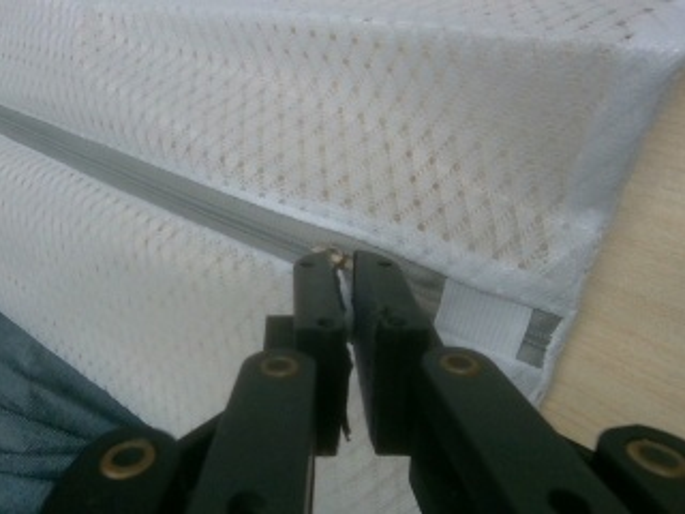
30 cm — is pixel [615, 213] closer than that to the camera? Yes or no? Yes.
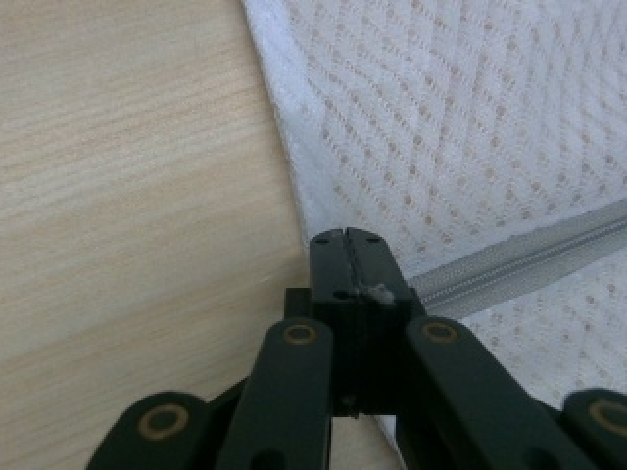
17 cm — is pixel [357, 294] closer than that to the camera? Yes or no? Yes.
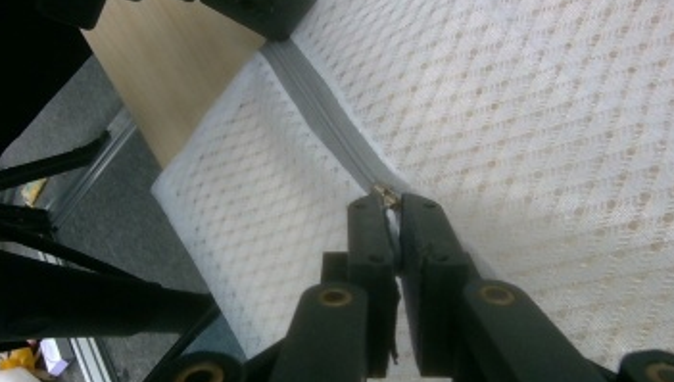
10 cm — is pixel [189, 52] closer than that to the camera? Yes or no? No.
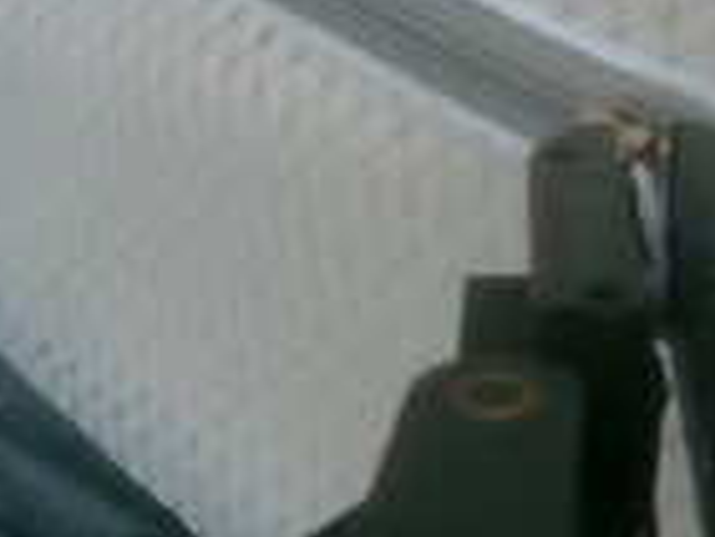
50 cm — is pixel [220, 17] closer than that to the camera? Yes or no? Yes.
